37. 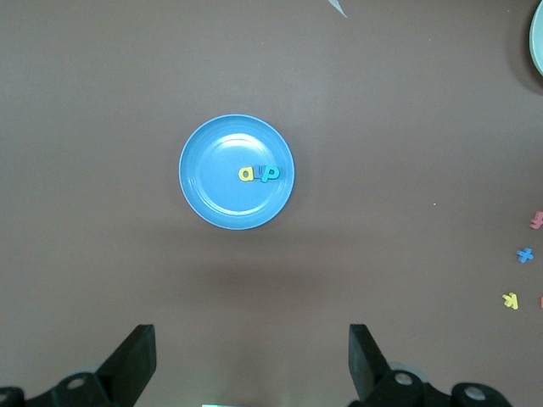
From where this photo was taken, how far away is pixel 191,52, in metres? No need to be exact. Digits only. 0.55
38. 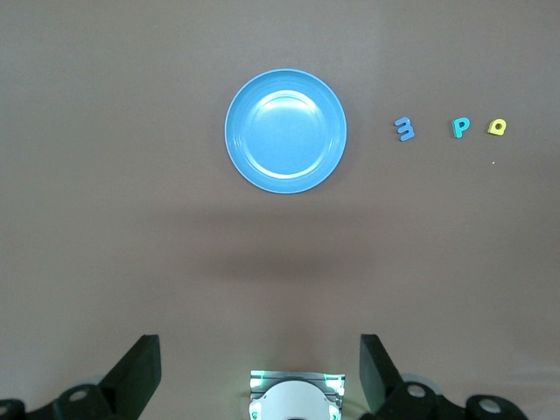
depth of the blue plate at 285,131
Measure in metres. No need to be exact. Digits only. 0.57
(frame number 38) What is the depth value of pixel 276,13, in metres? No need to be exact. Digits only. 0.53
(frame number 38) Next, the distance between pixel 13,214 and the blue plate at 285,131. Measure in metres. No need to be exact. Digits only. 0.51
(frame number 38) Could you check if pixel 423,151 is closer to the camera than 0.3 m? No.
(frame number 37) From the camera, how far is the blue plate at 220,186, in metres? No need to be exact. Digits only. 0.58
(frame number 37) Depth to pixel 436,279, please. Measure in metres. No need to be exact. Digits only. 0.63
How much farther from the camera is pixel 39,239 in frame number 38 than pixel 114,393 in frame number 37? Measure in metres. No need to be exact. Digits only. 0.50
